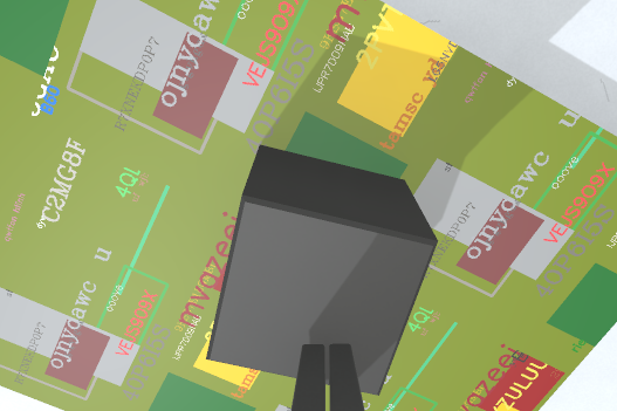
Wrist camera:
Relative to the gripper, how far over to the left or right is the cube?
left 0.2 centimeters
Relative to the gripper, how far over to the left or right is the book?
a: left 5.1 centimeters
b: right 5.1 centimeters
a
Relative to the gripper, how far over to the left or right is the spot at (347, 175)?
right 0.5 centimeters
Relative to the gripper, how far over to the left or right is the spot at (413, 53)?
a: right 2.3 centimeters
b: left 2.3 centimeters
a
Relative to the gripper, how far over to the left or right is the spot at (589, 212)?
a: right 7.8 centimeters
b: left 7.8 centimeters
a
In the wrist cam, what up/down offset separates the end effector's pointing axis from the book?
a: down 4.1 centimeters
b: up 4.1 centimeters
b
Report the distance the book lies ahead of the fingertips along the gripper's heading.
a: 4.4 centimeters
b: 2.4 centimeters
a
